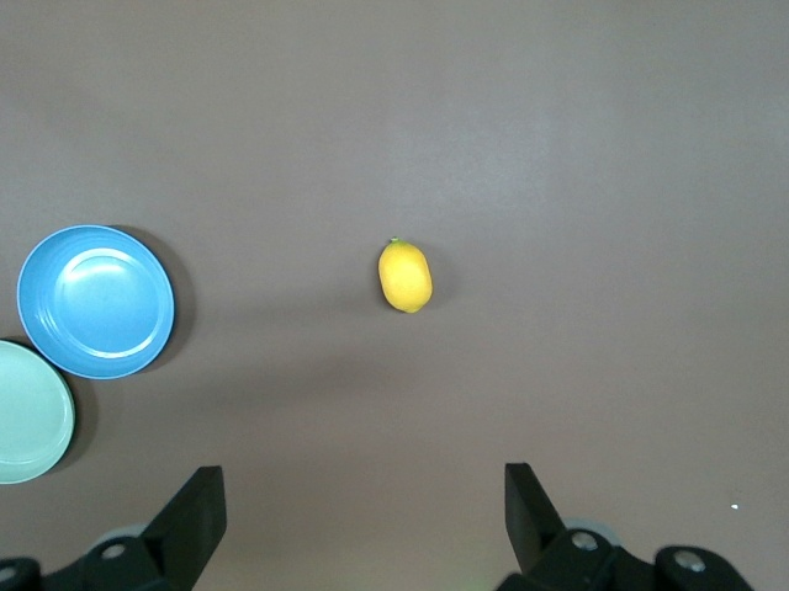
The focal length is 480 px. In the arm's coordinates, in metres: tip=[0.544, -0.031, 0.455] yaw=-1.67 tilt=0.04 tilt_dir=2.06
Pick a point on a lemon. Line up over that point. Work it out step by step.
Lemon: pixel (403, 271)
Where the gripper would land: (395, 300)
Error right in the image ≈ 0.011 m
Error up in the image ≈ 0.035 m
Image right, in the arm's axes = (cos(yaw), sin(yaw)) = (cos(-1.67), sin(-1.67)) = (-0.099, -0.995)
Image up, in the arm's axes = (-sin(yaw), cos(yaw)) = (0.995, -0.099)
Move = error right × image right + error up × image up = 0.011 × (-0.099, -0.995) + 0.035 × (0.995, -0.099) = (0.034, -0.014) m
Target = tip + move = (0.544, -0.031) + (0.034, -0.014) = (0.578, -0.045) m
Length of the move = √(0.034² + (-0.014)²) = 0.037 m
Lined up already (within 0.02 m)? 0.037 ≥ 0.02, so no
